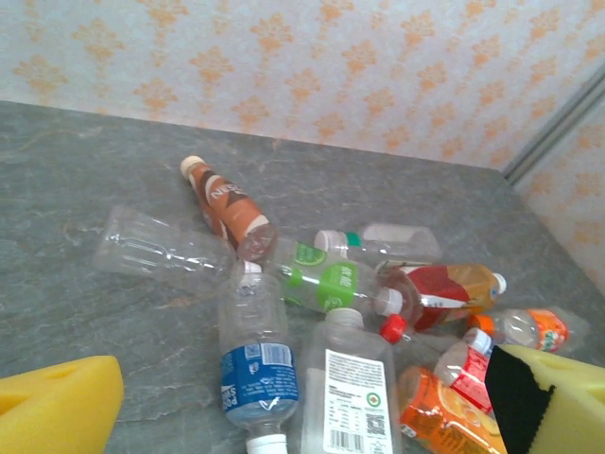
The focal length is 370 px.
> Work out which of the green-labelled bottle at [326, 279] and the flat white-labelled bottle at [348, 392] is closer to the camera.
The flat white-labelled bottle.
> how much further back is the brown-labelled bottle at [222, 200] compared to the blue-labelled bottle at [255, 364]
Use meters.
Close to 0.119 m.
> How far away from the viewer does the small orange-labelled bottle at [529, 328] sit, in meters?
I'd say 0.460 m.
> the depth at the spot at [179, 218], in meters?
About 0.450 m.
